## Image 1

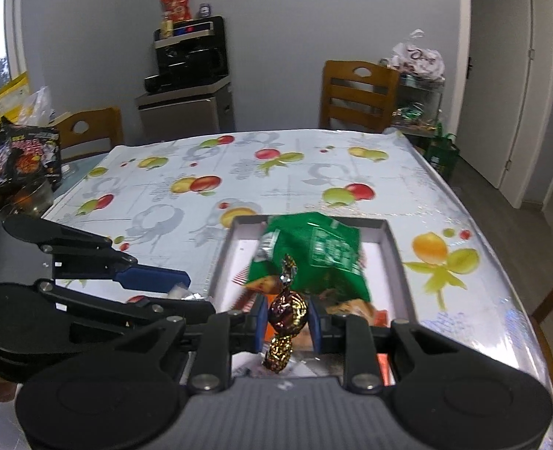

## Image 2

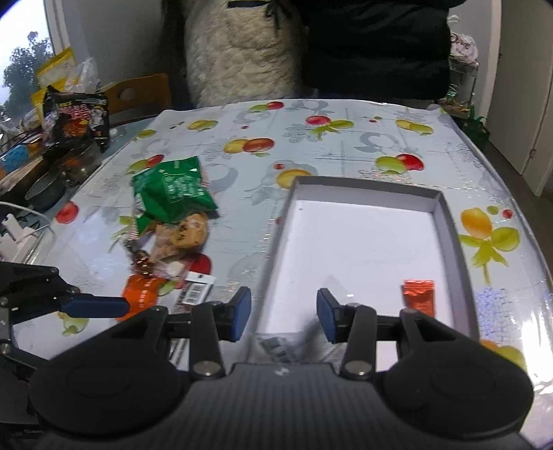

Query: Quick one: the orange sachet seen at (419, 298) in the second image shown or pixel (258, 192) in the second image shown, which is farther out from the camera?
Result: I'd go with pixel (258, 192) in the second image shown.
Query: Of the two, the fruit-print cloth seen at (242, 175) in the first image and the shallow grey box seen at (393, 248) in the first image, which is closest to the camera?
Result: I'd say the shallow grey box.
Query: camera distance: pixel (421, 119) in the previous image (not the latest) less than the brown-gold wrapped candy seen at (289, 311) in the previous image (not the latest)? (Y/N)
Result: N
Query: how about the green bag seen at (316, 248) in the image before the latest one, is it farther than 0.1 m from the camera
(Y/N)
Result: Y
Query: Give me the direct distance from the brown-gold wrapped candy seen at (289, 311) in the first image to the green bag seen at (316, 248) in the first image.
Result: My estimate is 0.119 m.
